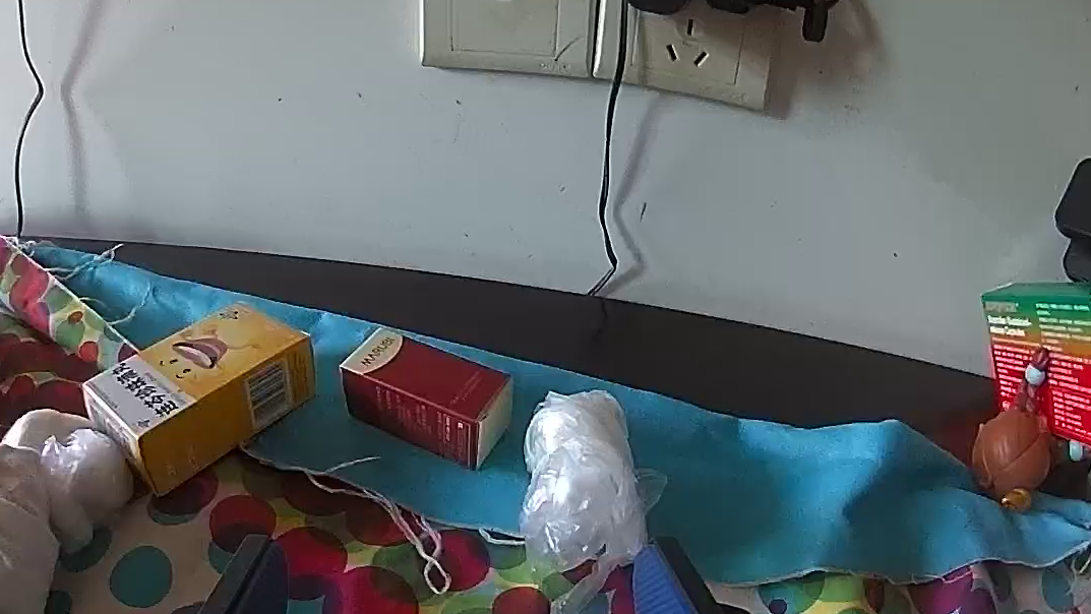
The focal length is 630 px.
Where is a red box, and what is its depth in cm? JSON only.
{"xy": [408, 388], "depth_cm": 22.9}
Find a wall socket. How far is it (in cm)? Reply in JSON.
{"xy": [707, 54], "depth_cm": 24.2}
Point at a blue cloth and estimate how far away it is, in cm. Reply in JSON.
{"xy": [758, 499], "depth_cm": 21.5}
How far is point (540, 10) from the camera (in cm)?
25.0
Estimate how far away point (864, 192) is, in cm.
26.3
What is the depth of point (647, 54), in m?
0.250
